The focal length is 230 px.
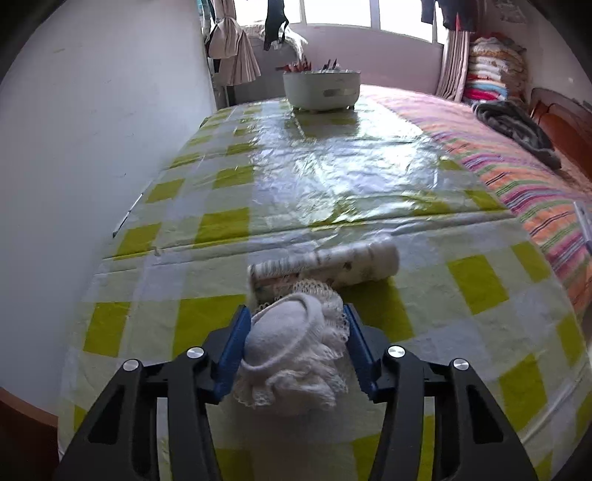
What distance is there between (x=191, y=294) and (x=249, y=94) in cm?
191.9

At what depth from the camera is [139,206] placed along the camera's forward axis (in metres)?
0.27

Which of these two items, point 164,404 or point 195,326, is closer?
point 164,404

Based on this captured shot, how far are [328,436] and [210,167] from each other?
1.214 ft

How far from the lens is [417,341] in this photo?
0.417 feet

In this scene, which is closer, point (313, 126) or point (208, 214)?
point (208, 214)

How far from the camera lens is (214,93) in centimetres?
112.0

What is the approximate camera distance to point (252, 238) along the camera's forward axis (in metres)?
0.21

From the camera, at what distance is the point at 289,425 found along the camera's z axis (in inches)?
3.94

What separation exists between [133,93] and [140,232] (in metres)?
0.56

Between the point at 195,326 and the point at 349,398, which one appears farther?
the point at 195,326

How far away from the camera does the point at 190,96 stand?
80.5 centimetres

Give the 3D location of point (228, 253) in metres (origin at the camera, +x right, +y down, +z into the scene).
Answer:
(-0.060, 0.002, 0.196)

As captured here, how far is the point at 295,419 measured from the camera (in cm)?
10.3

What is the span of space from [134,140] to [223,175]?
452 millimetres

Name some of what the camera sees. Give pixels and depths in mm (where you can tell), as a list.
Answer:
- white tub [322, 88]: 457 mm
- bench [481, 285]: 147 mm
- striped bed [537, 192]
- tube [326, 264]: 141 mm

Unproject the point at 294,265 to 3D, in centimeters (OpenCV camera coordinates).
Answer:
(-0.1, 0.9, 14.1)

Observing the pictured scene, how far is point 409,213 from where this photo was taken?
21.6 centimetres
